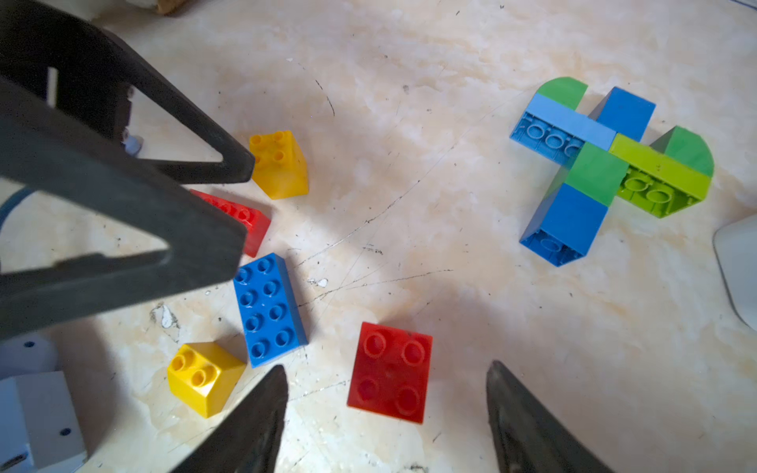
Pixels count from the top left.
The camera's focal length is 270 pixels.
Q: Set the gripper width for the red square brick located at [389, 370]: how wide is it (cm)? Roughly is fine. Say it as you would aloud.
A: Three centimetres
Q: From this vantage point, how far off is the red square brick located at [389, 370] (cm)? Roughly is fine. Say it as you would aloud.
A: Eleven centimetres
